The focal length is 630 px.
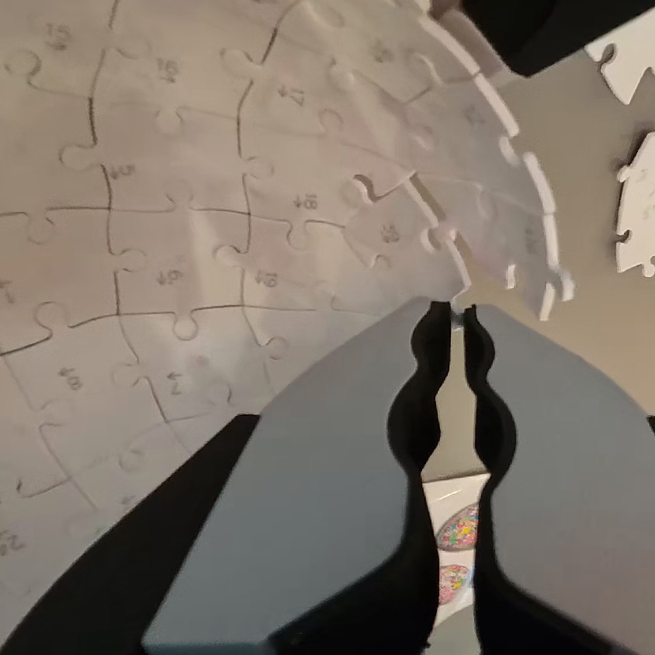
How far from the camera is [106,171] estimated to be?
140mm

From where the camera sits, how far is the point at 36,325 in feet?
0.476

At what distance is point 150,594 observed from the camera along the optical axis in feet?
0.237

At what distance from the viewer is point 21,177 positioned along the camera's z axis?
135 mm

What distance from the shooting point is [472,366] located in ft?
0.383

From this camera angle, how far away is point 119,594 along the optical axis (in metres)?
0.073

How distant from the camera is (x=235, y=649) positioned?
0.212ft
